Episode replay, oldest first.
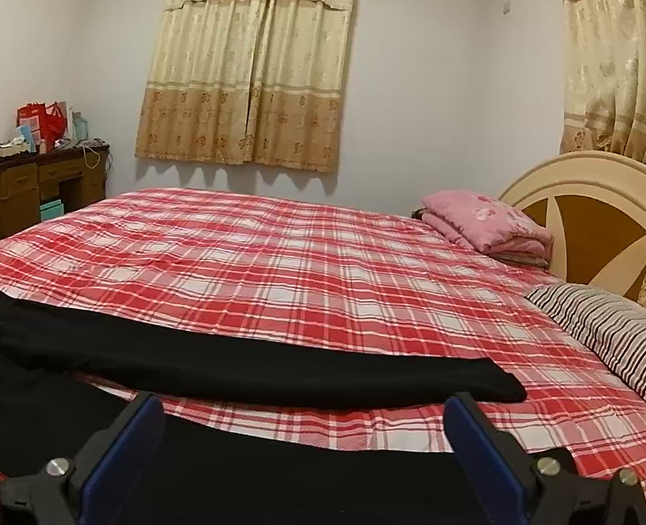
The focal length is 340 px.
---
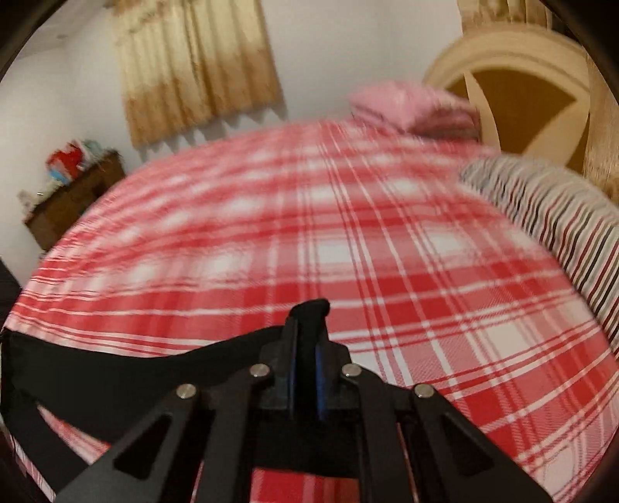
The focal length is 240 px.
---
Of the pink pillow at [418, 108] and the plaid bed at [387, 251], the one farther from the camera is the pink pillow.
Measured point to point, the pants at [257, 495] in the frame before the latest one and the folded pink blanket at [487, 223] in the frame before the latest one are 1.164 m apart.
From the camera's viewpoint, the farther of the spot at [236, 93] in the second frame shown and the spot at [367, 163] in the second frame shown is the spot at [236, 93] in the second frame shown.
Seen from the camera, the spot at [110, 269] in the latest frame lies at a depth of 0.383 m.
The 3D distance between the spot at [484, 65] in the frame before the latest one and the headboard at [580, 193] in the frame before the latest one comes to 1.495 m.
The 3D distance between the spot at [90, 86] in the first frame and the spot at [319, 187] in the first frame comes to 2.130 m.
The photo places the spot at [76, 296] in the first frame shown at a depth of 0.443 m.
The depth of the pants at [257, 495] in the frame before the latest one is 0.210 m.
